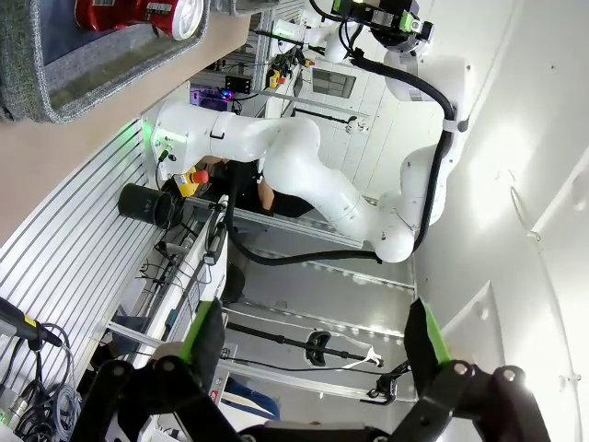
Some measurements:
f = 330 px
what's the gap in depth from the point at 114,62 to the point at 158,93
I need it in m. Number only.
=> 0.16
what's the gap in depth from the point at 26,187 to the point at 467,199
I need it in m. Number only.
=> 2.77
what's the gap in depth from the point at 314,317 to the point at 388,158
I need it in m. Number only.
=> 0.59
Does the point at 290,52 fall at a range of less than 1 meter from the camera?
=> No
